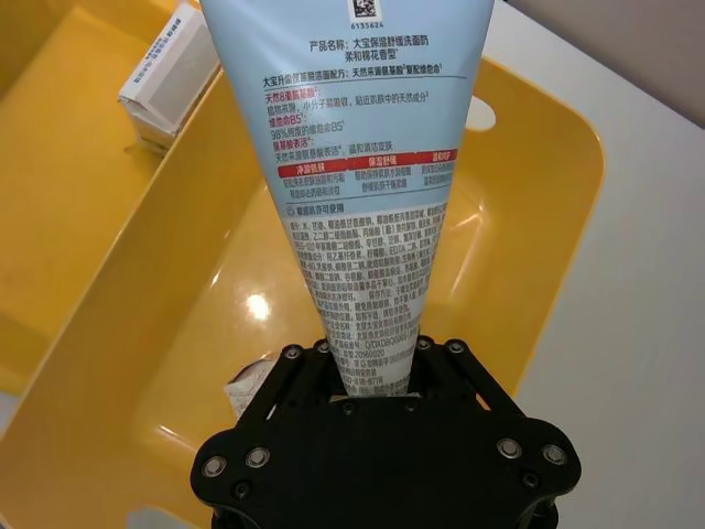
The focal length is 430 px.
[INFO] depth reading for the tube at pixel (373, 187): 4.0 inches.
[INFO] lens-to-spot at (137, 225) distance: 8.0 inches.
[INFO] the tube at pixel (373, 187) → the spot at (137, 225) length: 5.8 inches.
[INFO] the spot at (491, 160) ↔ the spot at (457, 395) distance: 7.7 inches.
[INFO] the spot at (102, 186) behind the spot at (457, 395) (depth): 6.7 inches.
